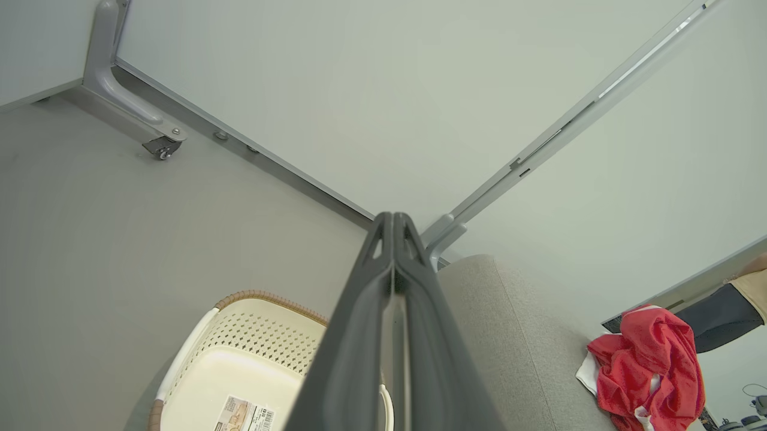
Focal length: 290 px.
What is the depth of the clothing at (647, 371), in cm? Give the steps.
Real size ≈ 17.0 cm
Edges: (596, 383), (697, 361)
Size in the image = √((697 − 596)² + (383 − 361)²) = 103 px
Distance = focal length × real size ÷ size in the image = 290 × 17.0 ÷ 103 = 47.9 cm
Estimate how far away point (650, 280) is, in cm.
116.2
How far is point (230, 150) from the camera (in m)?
0.826
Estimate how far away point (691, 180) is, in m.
0.874
